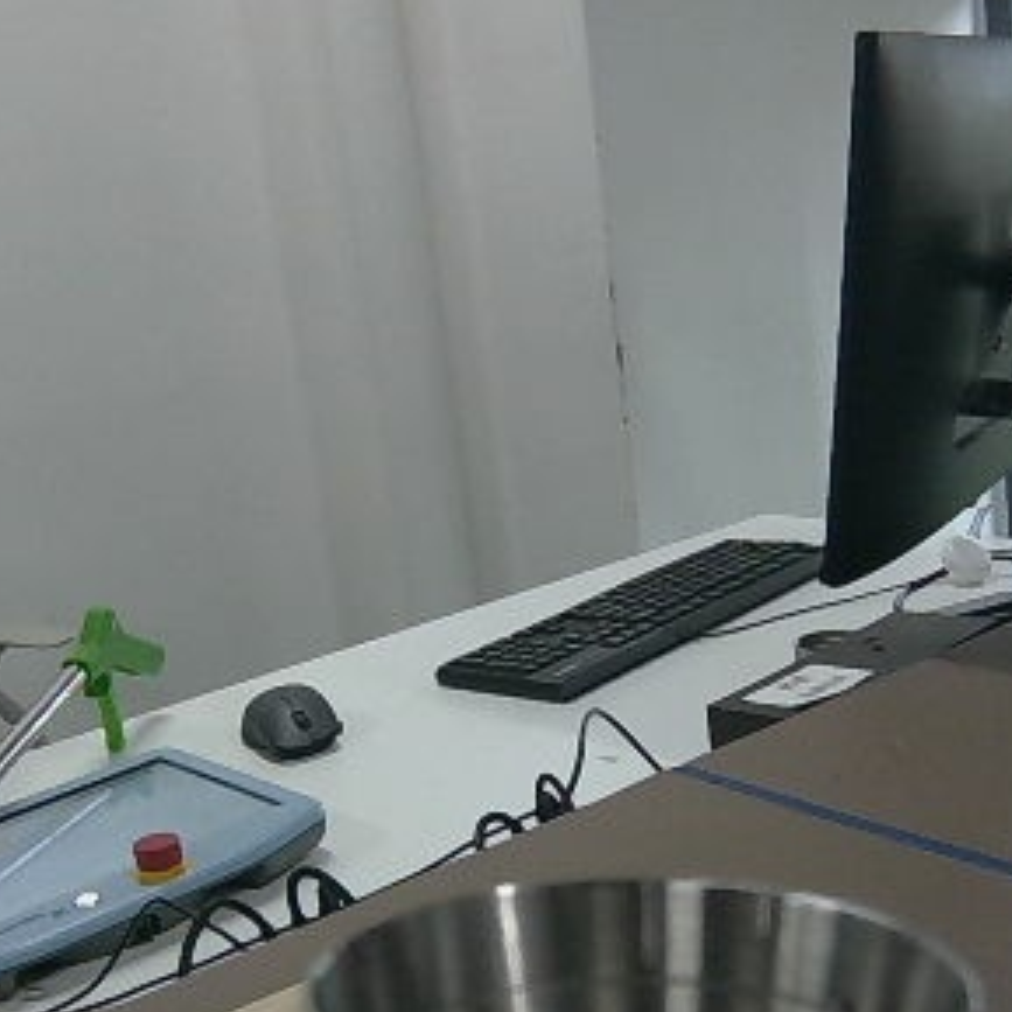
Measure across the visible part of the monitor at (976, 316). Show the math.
Actual size ≈ 31.5 cm
Edge pixels: (976, 40), (976, 498)
Apparent size = 498 − 40 = 458 px
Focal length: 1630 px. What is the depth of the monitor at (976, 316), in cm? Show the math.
Distance = focal length × actual size / apparent size = 1630 × 31.5 / 458 = 112.1 cm
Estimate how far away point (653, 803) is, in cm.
79.2
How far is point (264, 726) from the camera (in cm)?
126.9
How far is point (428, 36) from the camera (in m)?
2.58
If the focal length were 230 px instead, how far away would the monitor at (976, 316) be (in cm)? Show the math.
Distance = focal length × actual size / apparent size = 230 × 31.5 / 458 = 15.8 cm
